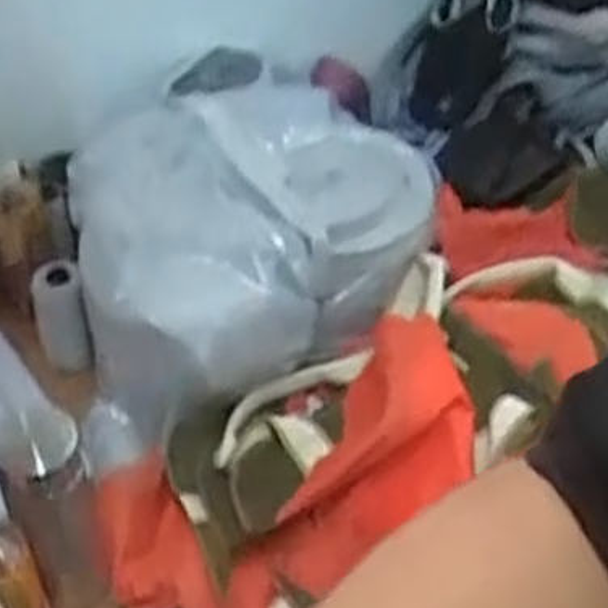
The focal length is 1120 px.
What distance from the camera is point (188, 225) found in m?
1.031

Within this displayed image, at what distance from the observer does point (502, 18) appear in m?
1.344

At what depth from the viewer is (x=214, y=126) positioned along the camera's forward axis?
3.763 ft

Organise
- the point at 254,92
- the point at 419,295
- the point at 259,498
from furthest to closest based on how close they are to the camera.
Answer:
1. the point at 254,92
2. the point at 419,295
3. the point at 259,498

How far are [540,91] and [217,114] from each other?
404mm

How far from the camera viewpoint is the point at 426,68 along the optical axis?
4.625 ft

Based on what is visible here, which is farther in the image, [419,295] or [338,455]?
[419,295]

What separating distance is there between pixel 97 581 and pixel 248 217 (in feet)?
1.190

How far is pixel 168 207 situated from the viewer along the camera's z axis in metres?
1.052

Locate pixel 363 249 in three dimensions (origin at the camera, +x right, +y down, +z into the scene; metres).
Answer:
(0.056, -0.051, 1.096)

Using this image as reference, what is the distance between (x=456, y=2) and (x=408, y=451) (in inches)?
25.14

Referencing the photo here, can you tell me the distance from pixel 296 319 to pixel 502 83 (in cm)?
46.0

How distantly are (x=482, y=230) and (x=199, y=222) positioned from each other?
345 mm

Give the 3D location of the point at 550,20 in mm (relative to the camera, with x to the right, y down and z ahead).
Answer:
(280, -321, 1334)

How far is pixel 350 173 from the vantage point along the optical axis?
44.33 inches

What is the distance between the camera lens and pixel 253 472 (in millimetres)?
995

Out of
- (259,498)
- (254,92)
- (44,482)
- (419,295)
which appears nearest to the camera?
(44,482)

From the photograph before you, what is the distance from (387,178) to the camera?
1.130 m

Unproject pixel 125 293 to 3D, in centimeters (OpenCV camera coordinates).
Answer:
(-15.8, -0.9, 99.0)

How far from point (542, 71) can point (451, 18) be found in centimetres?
13.4

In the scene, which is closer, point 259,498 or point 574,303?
point 259,498

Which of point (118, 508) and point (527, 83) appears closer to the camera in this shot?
point (118, 508)

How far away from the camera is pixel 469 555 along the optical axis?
374 millimetres
